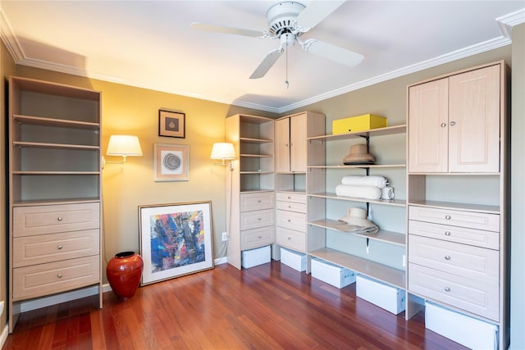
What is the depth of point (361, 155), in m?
2.81
